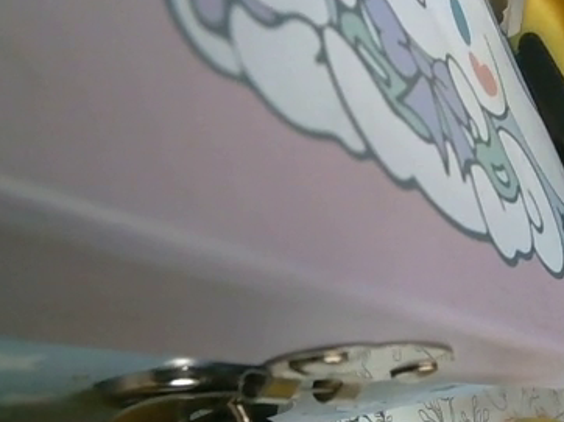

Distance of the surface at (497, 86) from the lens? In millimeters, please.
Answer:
Approximately 82 mm
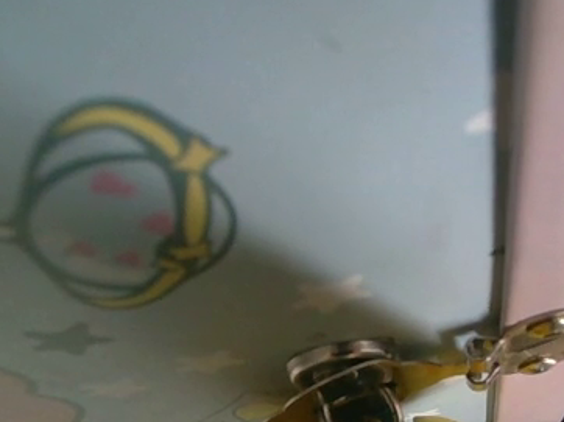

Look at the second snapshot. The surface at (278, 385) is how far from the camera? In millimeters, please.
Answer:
Approximately 79 mm
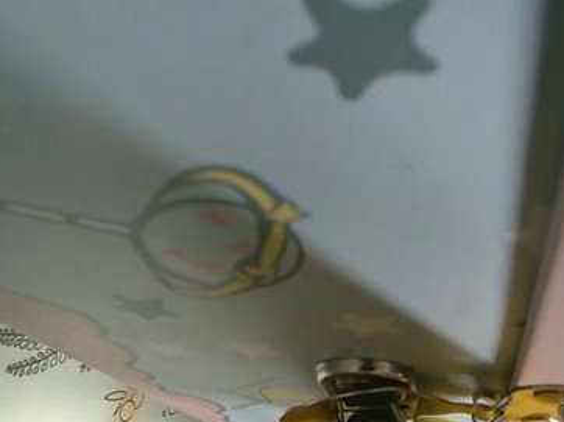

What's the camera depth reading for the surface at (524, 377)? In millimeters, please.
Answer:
Approximately 74 mm
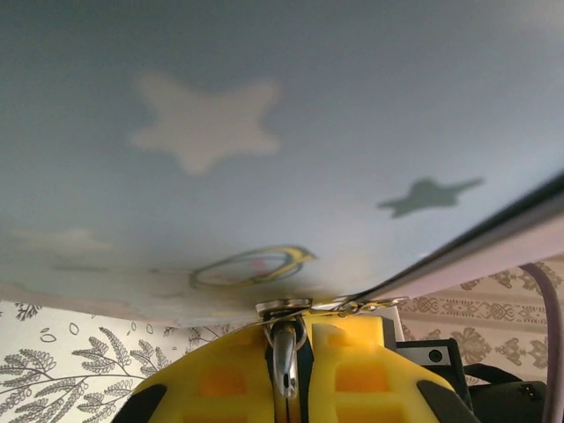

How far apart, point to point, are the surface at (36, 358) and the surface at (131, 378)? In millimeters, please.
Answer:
Approximately 54 mm
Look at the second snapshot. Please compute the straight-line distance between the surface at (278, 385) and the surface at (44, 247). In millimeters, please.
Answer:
Approximately 38 mm
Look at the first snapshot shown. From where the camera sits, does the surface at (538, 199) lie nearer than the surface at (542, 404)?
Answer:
Yes
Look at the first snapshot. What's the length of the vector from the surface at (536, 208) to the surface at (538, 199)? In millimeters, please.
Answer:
Approximately 3 mm
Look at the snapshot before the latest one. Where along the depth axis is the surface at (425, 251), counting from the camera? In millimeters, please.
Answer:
Approximately 55 mm
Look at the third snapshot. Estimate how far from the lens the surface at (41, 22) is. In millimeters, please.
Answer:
Approximately 41 mm
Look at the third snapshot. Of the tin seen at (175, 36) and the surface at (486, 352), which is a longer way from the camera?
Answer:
The surface at (486, 352)
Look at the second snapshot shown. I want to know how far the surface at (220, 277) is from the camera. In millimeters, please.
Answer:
Approximately 57 mm
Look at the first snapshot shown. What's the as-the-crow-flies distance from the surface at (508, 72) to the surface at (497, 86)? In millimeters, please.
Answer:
Approximately 12 mm
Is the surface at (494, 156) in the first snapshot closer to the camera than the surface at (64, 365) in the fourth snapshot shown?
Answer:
Yes
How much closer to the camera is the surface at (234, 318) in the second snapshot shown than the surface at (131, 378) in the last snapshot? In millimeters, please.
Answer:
94 mm
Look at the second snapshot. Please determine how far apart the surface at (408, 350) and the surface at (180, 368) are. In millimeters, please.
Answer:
Approximately 27 mm
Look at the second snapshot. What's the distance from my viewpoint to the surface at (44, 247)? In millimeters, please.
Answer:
Approximately 52 mm
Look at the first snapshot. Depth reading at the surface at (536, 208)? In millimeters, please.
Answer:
Approximately 76 mm
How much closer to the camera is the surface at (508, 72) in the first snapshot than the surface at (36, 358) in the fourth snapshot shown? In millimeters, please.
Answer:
20 mm
